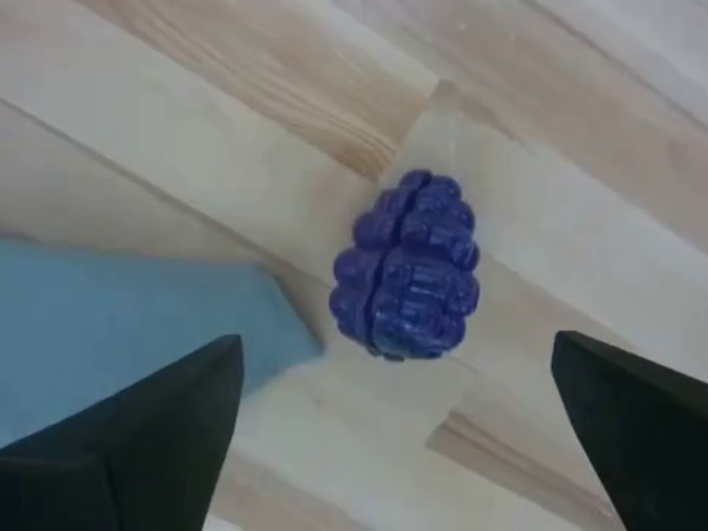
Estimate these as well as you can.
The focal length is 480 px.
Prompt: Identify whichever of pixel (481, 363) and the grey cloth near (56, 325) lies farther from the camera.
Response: pixel (481, 363)

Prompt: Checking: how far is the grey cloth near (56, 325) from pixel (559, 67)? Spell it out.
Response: twenty centimetres

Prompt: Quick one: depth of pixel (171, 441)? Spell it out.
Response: seven centimetres

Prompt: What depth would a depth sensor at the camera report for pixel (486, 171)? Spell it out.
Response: eighteen centimetres

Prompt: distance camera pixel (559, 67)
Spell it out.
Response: sixteen centimetres

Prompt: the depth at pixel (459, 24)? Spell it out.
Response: sixteen centimetres

